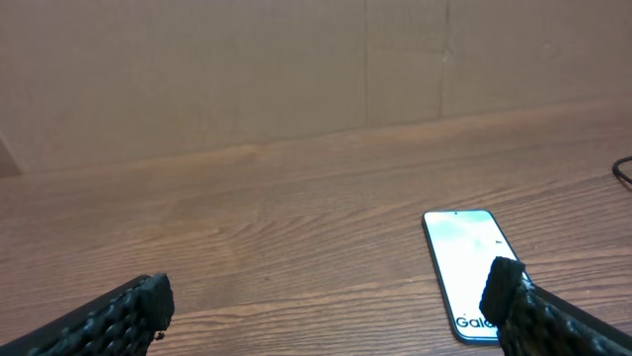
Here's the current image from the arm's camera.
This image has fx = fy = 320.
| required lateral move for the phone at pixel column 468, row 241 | right |
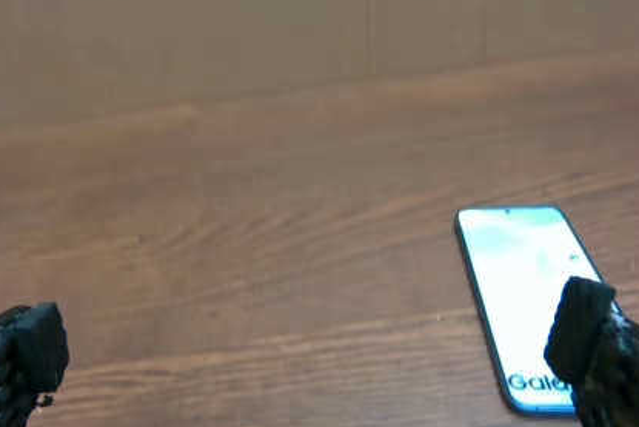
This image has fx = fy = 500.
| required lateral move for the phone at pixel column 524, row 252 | right |
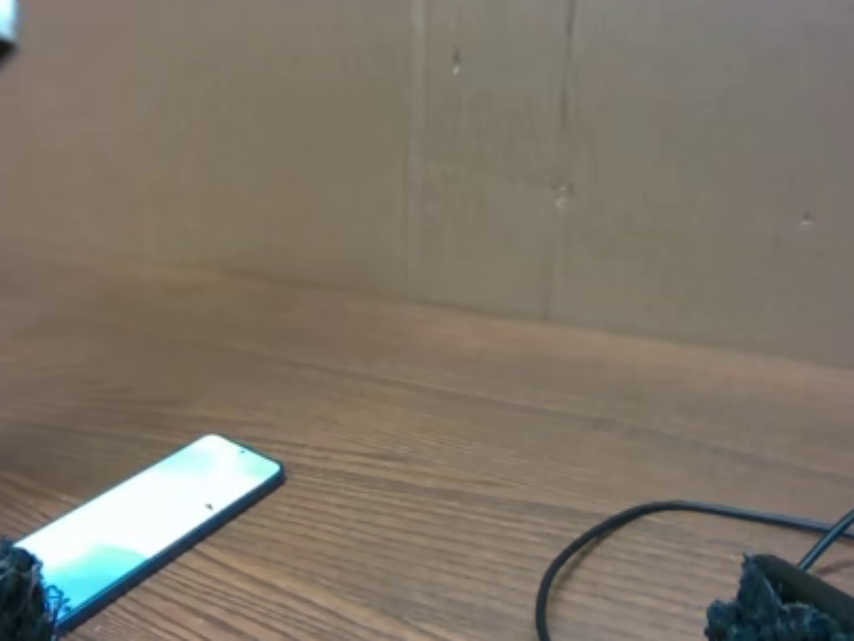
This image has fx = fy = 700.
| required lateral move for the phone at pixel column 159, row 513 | left |
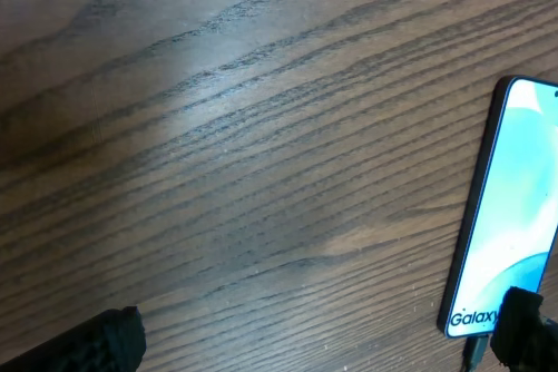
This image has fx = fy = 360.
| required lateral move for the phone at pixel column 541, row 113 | right |
